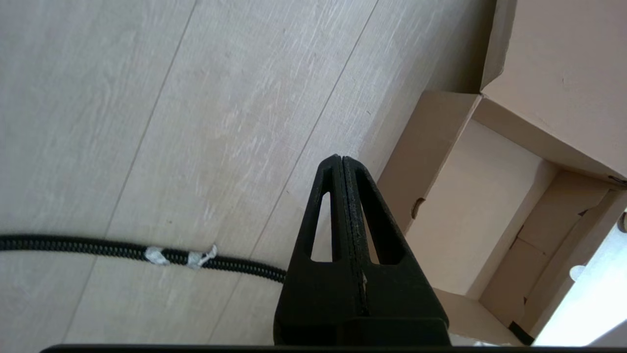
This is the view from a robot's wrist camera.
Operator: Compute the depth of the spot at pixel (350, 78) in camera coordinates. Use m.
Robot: ~0.459m.
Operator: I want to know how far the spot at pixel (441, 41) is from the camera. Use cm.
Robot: ~47.5cm.
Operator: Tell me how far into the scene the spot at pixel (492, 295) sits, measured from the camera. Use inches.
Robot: ~23.1in.
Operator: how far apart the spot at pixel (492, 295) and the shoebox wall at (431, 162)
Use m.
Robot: ~0.355m.
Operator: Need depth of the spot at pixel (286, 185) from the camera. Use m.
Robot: ~0.475m.
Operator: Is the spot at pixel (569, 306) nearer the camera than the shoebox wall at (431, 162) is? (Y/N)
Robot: N.
